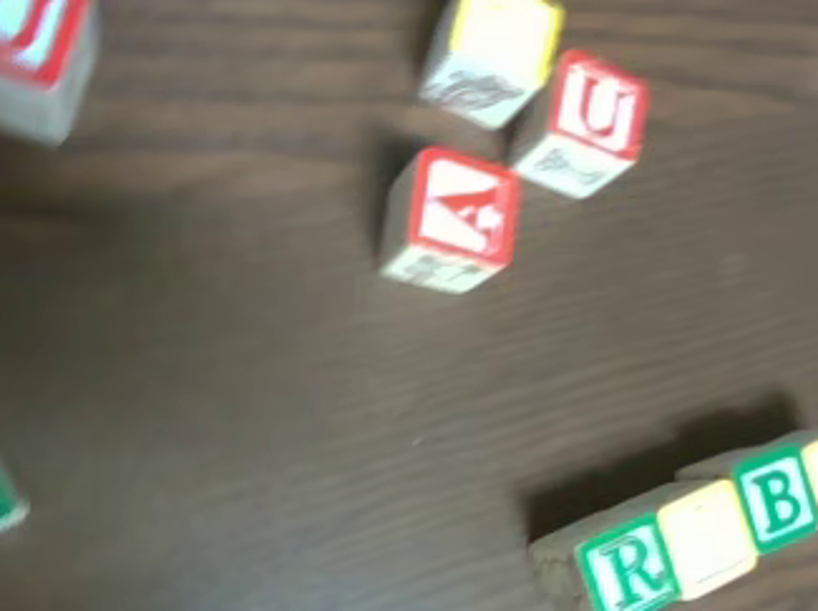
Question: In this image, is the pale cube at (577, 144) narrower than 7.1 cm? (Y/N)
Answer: Y.

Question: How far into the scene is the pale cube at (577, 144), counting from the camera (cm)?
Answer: 25.0 cm.

